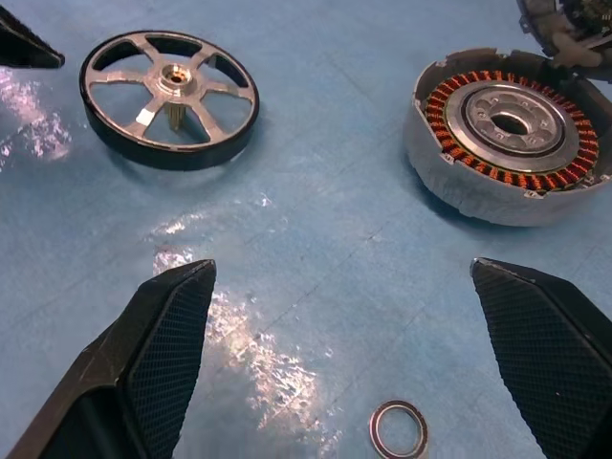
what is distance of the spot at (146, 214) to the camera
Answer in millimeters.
186 millimeters.
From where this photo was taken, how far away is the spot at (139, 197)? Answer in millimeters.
191 millimeters.
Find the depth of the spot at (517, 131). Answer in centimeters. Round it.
20 centimeters.
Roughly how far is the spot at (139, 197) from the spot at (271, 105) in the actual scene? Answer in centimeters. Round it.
10 centimeters.
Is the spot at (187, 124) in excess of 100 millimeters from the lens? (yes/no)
Yes.
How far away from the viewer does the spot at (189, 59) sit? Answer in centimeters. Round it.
23 centimeters.
